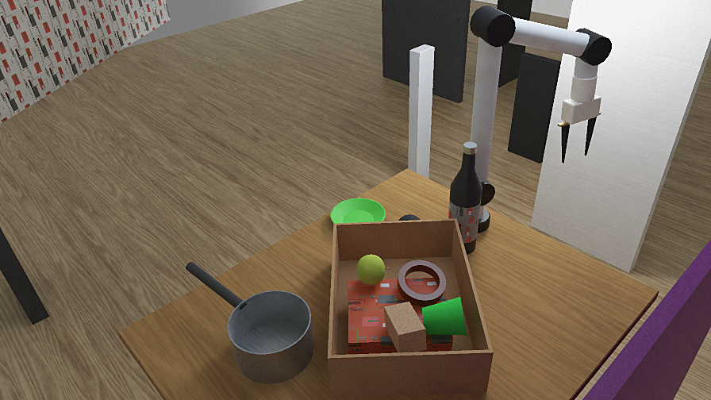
Of the two, the box at (405, 328) and the pot at (266, 331), which one is farther back?
=> The pot.
Of the two, pixel (632, 54) and the cup at (444, 318), which one is farther back?
=> Pixel (632, 54).
Of the two, the plate at (358, 211) and pixel (253, 325), which one is farther back?
=> The plate at (358, 211).
